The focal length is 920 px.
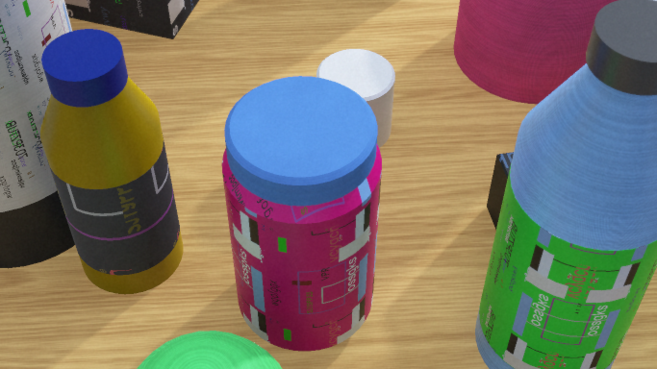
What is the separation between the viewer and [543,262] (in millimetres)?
325

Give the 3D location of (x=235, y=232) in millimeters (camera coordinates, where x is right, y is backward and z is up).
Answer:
(-36, -356, -18)

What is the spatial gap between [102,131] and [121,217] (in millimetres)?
45

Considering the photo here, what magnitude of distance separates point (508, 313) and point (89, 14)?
1.041 ft

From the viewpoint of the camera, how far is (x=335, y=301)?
1.217ft

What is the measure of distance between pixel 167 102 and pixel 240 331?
6.05 inches

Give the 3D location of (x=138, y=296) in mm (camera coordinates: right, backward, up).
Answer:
(-87, -420, -51)

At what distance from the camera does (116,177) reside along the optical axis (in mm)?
362

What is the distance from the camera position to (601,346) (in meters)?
0.358

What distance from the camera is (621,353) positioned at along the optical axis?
1.317 feet

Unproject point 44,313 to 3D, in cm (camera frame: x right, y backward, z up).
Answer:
(-12.7, -41.3, -5.8)

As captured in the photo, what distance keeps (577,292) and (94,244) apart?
199 millimetres

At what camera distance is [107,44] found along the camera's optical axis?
1.139ft

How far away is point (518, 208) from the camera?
1.063ft

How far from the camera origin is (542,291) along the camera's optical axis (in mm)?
336

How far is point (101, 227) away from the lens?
38.3 cm

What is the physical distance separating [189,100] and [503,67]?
0.170 metres
